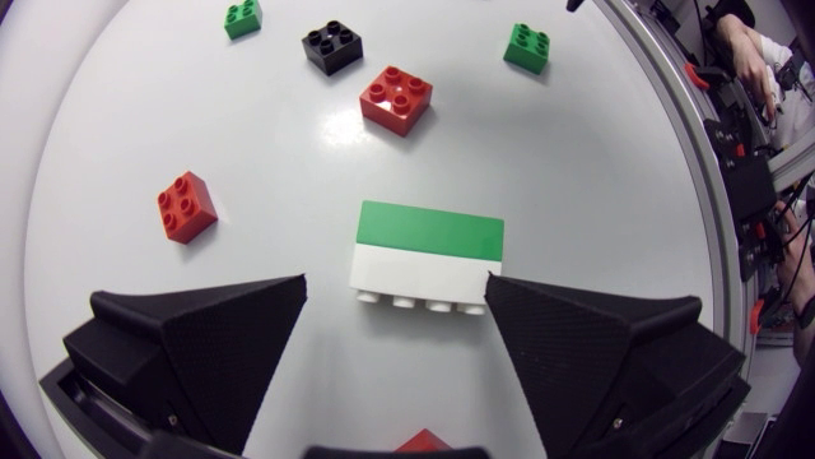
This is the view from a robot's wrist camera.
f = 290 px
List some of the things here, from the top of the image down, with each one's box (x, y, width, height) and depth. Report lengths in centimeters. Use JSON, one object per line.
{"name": "green toy brick", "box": [224, 0, 38, 40], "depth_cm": 18.8}
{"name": "black toy brick", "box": [302, 20, 61, 55], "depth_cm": 17.0}
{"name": "green toy brick", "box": [503, 23, 47, 51], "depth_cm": 17.2}
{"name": "red toy brick", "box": [359, 66, 74, 70], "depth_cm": 15.3}
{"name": "red toy brick", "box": [158, 171, 60, 73], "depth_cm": 13.3}
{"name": "green toy brick", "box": [357, 201, 147, 60], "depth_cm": 12.1}
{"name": "red toy brick", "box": [396, 428, 55, 25], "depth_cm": 11.0}

